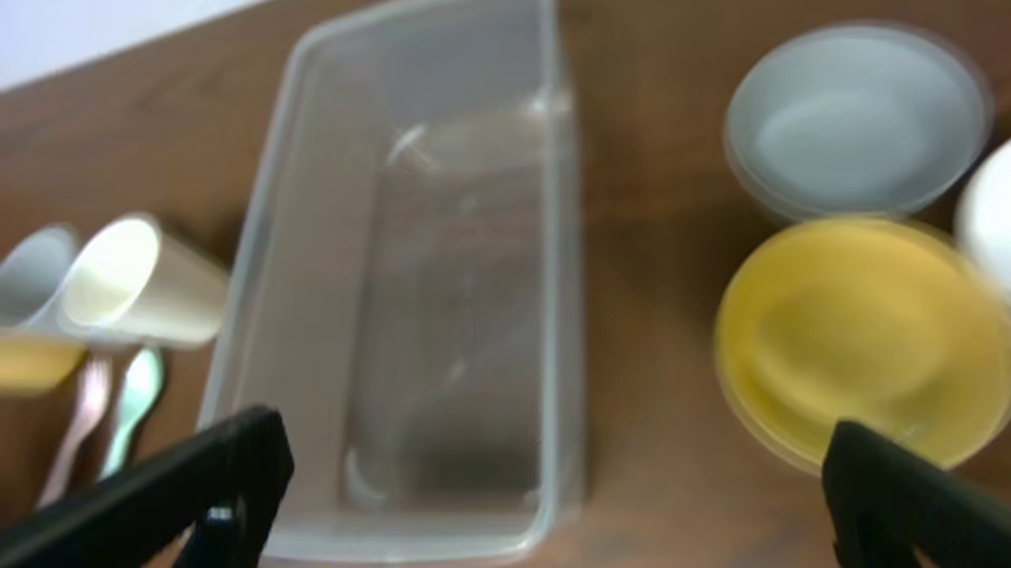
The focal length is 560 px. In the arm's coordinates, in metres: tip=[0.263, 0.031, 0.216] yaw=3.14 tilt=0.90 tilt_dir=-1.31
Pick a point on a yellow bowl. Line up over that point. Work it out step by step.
Yellow bowl: pixel (868, 342)
Spot straight below the gripper: (683, 495)
Error right in the image: about 0.101 m
Error up in the image: about 0.073 m
Image right, in the arm's axes = (cos(yaw), sin(yaw)) = (cos(3.14), sin(3.14)) = (-1.000, 0.002)
Image up, in the arm's axes = (-sin(yaw), cos(yaw)) = (-0.002, -1.000)
Move = error right * image right + error up * image up = 0.101 * (-1.000, 0.002) + 0.073 * (-0.002, -1.000) = (-0.101, -0.073) m
Target = tip + move = (0.263, 0.031) + (-0.101, -0.073) = (0.162, -0.042) m
Length of the move = sqrt((-0.101)^2 + (-0.073)^2) = 0.125 m
Already lined up (within 0.02 m)? 0.125 >= 0.02, so no
